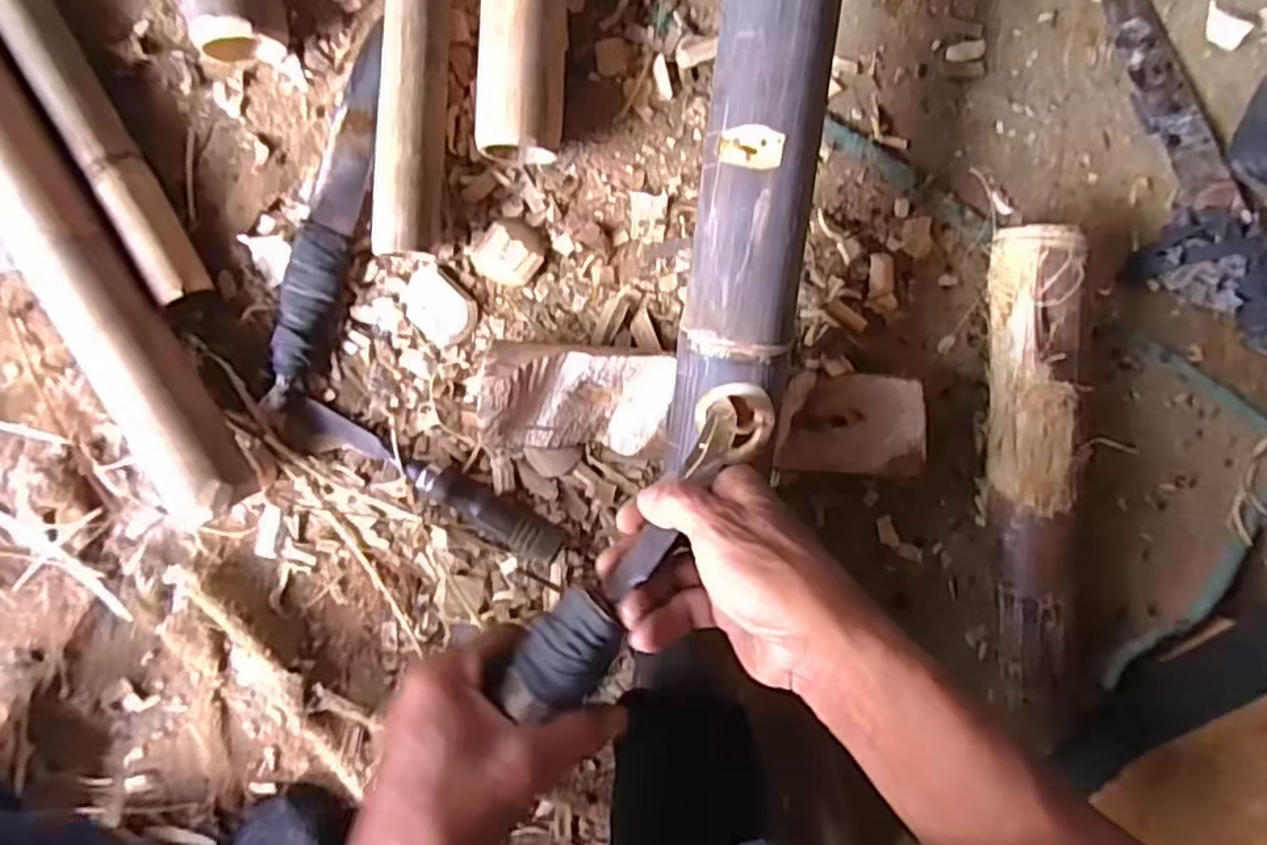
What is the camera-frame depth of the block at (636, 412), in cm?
51.4
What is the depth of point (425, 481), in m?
0.509
